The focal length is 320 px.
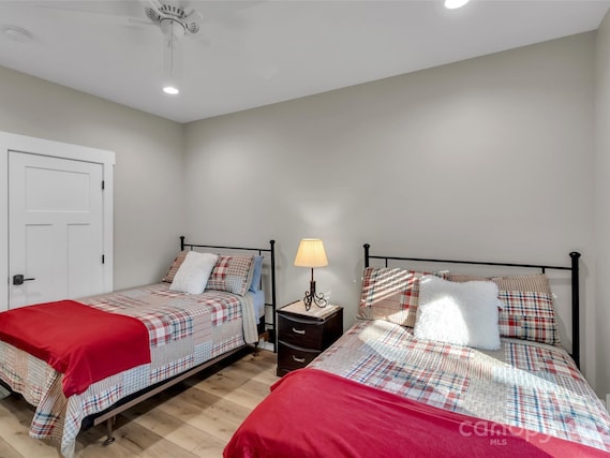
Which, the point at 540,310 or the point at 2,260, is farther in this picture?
the point at 2,260

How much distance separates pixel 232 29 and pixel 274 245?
6.55 feet

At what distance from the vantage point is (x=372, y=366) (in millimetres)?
1684

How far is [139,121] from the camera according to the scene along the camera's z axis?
360 cm

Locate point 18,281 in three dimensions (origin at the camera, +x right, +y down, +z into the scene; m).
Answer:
(-2.38, 0.44, 2.66)

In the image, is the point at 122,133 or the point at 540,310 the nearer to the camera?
the point at 540,310

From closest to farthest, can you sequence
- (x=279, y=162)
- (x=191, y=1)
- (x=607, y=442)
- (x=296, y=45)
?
(x=607, y=442)
(x=191, y=1)
(x=296, y=45)
(x=279, y=162)

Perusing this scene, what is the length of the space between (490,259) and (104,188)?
3.62 m

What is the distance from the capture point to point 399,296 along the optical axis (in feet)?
7.84

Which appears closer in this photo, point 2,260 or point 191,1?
point 191,1

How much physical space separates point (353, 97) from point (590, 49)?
1.67m

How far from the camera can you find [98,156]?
322 cm

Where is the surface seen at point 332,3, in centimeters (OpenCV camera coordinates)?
(16, -130, 184)

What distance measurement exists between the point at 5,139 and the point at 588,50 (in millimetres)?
4346

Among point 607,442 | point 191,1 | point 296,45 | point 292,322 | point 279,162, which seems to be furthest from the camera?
point 279,162

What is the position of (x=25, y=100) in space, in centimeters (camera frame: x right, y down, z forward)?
(-237, -109, 271)

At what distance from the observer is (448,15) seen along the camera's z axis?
6.40 feet

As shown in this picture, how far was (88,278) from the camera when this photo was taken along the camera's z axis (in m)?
3.15

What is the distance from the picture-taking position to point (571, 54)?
2156mm

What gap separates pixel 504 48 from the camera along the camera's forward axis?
232 cm

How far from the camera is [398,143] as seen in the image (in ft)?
9.06

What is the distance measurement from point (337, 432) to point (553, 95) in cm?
254

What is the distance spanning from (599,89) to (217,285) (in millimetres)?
3340
